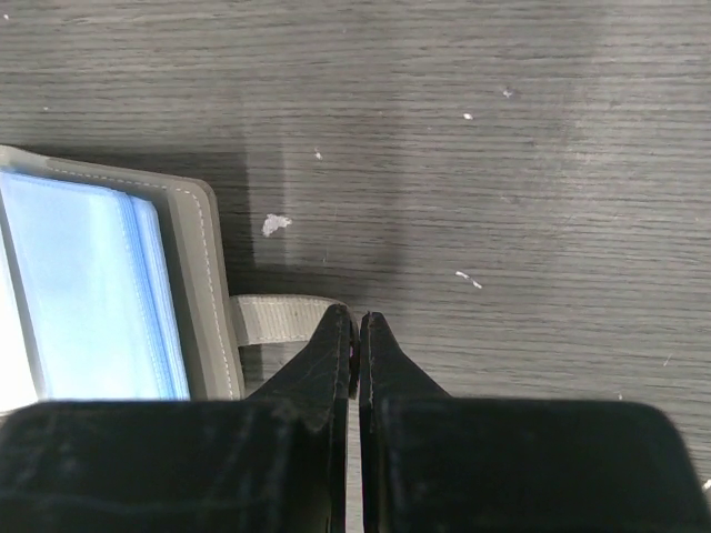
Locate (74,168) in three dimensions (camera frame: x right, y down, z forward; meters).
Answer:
(-0.088, -0.031, 0.153)

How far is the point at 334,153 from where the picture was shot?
144mm

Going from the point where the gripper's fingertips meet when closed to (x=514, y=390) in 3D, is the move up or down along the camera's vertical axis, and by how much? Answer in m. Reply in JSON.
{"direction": "down", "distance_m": 0.027}

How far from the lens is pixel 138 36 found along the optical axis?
139mm

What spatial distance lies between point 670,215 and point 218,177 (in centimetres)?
13.7

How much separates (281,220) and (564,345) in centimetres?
10.3

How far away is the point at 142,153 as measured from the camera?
15.3cm

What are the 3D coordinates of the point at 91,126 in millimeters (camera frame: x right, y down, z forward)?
(-83, -44, 152)

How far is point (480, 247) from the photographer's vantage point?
0.150 m

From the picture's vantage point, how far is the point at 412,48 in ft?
0.425

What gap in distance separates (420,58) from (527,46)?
0.092 feet

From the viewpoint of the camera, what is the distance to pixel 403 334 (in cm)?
16.6

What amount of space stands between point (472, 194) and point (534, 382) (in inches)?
2.85

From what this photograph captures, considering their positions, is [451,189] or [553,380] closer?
[451,189]

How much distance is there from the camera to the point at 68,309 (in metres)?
0.157

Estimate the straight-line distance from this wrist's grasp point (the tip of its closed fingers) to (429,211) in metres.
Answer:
0.041

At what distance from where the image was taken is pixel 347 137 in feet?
0.465

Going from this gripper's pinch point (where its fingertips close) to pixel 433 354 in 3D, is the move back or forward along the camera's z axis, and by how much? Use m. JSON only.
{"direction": "forward", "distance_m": 0.019}

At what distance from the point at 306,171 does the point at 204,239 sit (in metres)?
0.038

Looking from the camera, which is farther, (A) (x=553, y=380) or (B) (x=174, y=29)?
(A) (x=553, y=380)

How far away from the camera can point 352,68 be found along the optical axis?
5.27 inches

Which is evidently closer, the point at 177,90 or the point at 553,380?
the point at 177,90

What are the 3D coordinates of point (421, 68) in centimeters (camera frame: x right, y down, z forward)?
(1.8, -5.4, 13.1)

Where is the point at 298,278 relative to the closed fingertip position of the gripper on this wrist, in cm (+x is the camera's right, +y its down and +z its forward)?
(-2.0, -1.3, 1.4)
